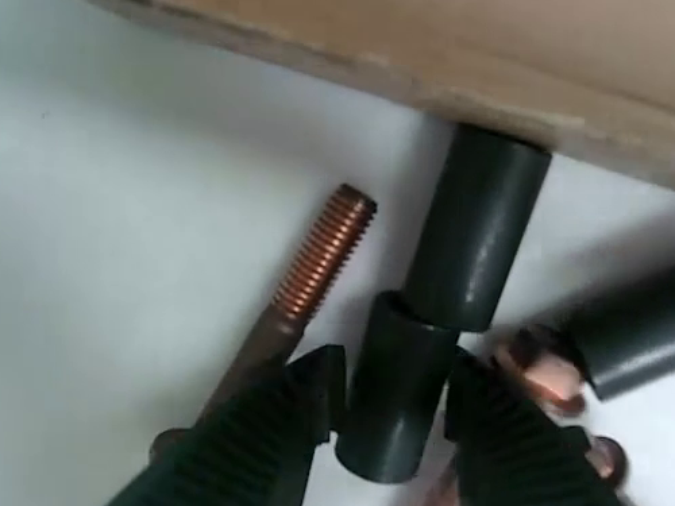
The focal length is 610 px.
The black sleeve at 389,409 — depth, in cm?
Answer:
11.3 centimeters
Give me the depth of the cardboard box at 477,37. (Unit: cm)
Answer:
10.7 centimeters
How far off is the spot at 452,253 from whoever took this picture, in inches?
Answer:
4.1 inches
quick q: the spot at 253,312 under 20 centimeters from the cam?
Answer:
yes
